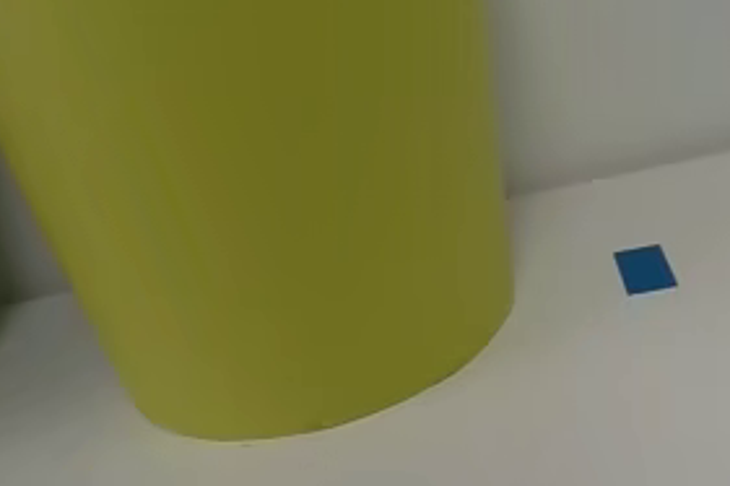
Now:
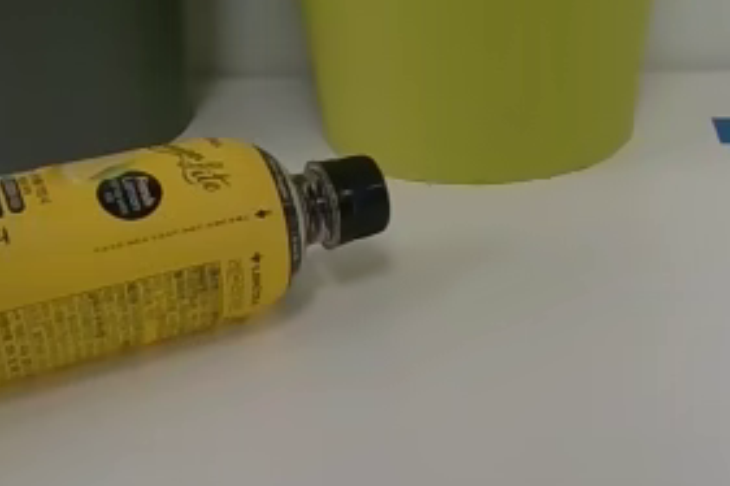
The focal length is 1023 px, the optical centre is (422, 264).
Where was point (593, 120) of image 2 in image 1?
[450, 310]
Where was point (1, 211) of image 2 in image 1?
out of view
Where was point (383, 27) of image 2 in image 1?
[132, 255]
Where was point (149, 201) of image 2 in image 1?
out of view
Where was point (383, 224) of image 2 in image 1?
out of view
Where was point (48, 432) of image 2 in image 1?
out of view
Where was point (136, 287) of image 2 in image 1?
out of view
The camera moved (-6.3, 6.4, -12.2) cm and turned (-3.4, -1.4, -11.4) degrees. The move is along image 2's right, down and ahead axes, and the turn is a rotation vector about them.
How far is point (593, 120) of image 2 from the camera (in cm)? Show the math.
In image 1: (450, 310)
Lens distortion: small
With the camera's turn undone = (450, 310) rotated by (3.4, 1.4, 11.4) degrees = (471, 257)
Parallax in y = 257 − 120 = 137 px
Pixels from centre = 257 − 264 = -7 px
Depth = (focal length × move down − pixels from centre × move ahead) / parallax = (1023 × 6.4 − (-7) × (-12.2)) / 137 = (6547.2 − 85.4) / 137 = 6461.8 / 137 = 47.2 cm
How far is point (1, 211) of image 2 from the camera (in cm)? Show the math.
In image 1: out of view, so can't triangulate
Depth by eye ≈ 30.6 cm
